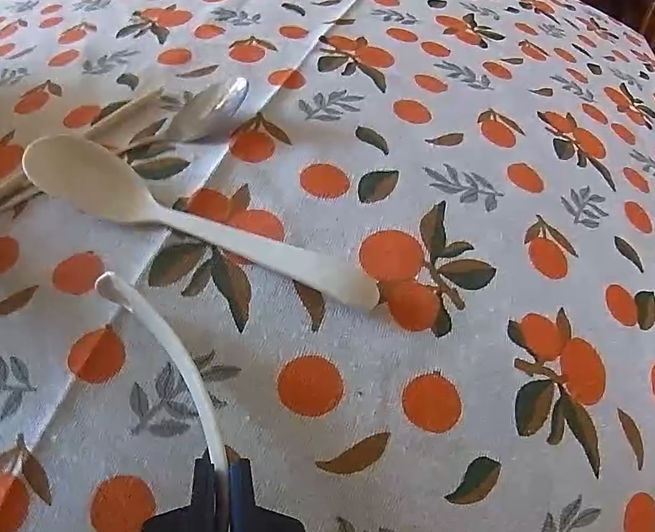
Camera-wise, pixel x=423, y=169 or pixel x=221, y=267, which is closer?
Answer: pixel x=221, y=267
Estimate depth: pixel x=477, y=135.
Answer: about 248mm
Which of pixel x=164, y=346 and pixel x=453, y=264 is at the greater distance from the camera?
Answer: pixel x=453, y=264
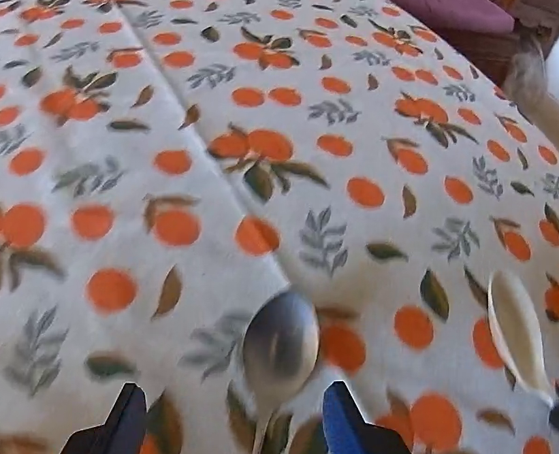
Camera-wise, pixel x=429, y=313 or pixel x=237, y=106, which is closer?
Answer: pixel x=429, y=313
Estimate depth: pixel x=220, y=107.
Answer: about 245mm
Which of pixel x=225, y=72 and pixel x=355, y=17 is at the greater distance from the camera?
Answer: pixel x=355, y=17
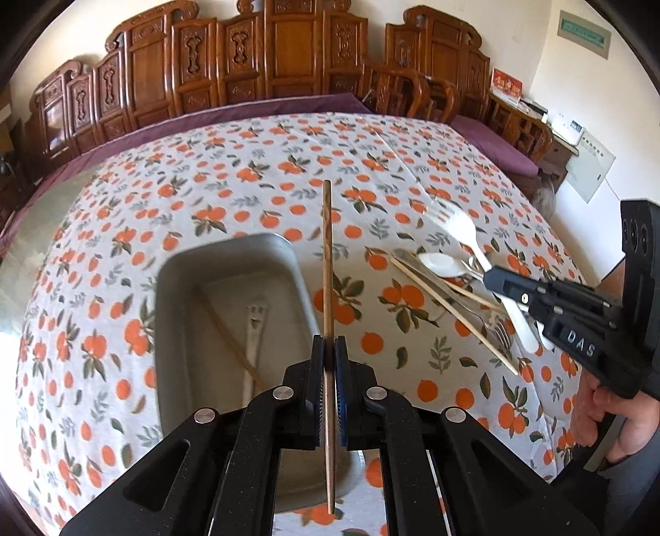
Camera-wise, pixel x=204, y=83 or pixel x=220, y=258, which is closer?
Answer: pixel x=220, y=258
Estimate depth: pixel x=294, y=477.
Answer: about 150mm
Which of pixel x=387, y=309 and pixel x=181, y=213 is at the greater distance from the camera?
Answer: pixel x=181, y=213
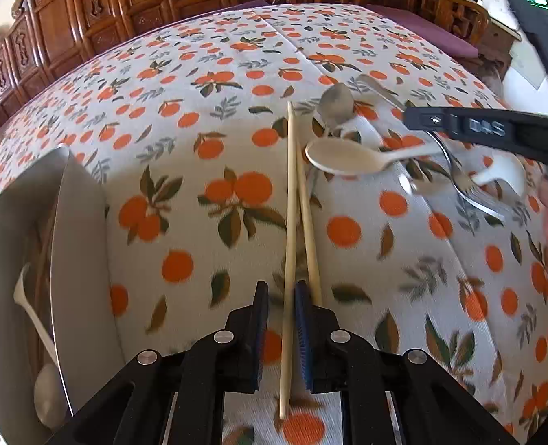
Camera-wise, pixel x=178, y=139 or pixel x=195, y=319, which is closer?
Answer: pixel x=195, y=319
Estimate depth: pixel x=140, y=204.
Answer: about 163mm
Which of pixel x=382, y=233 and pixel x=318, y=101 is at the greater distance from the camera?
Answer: pixel x=318, y=101
